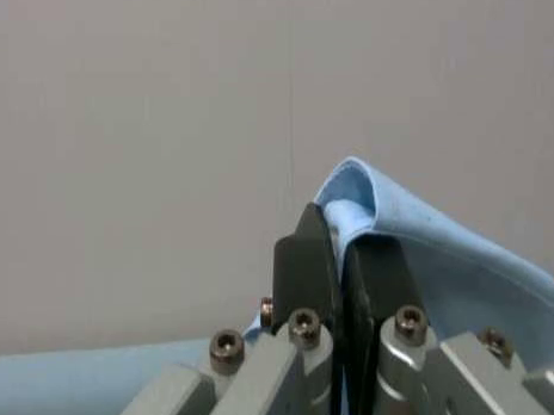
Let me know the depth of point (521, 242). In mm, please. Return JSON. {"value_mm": 844}
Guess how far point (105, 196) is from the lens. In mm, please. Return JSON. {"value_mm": 757}
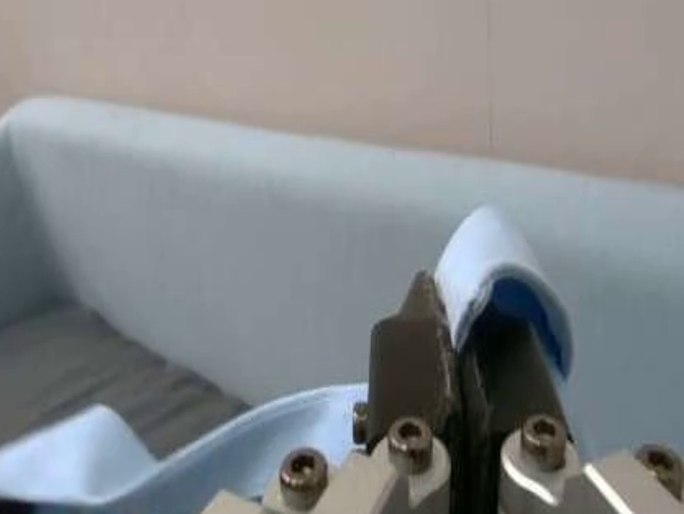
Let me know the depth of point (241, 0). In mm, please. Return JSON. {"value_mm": 942}
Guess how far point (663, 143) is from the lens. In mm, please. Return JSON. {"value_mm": 595}
